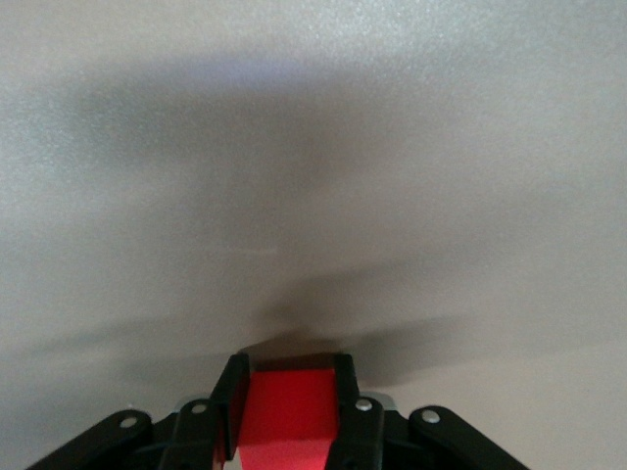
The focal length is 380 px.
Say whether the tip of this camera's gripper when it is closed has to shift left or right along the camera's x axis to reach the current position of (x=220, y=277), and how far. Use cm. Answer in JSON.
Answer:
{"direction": "left", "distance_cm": 2.5}

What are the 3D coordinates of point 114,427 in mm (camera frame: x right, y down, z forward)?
(-56, 53, 105)

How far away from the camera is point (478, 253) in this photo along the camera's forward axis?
138mm

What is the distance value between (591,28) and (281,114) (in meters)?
0.09

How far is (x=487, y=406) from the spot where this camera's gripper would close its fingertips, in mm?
88

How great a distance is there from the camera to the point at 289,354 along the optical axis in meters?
0.16

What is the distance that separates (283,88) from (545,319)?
0.432 ft

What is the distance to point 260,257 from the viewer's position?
138 mm

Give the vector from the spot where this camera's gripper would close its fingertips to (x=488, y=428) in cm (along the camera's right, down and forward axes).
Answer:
(9.0, 2.8, 0.8)

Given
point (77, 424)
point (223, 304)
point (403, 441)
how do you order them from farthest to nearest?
point (77, 424), point (223, 304), point (403, 441)

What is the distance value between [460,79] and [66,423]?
213mm

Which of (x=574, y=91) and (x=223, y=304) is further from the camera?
(x=223, y=304)

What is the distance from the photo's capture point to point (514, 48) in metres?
0.11

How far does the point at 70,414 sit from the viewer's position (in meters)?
0.17

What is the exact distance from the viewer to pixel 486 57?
113 millimetres

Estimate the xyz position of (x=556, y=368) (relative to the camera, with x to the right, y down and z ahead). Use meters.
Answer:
(0.102, 0.056, 0.158)

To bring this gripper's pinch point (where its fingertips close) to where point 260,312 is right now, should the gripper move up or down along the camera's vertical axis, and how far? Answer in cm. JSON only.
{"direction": "up", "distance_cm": 3.0}

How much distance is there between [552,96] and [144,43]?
126 millimetres

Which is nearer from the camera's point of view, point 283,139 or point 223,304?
point 283,139

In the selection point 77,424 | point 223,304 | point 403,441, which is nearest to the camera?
point 403,441

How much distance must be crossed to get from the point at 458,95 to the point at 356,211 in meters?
0.05

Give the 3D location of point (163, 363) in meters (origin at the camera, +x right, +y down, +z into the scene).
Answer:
(-0.064, 0.053, 0.157)

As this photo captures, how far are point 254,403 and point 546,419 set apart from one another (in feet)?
0.43

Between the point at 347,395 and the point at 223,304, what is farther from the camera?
the point at 223,304

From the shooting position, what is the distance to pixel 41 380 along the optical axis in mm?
160

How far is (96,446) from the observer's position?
98 mm

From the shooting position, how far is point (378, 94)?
11.7cm
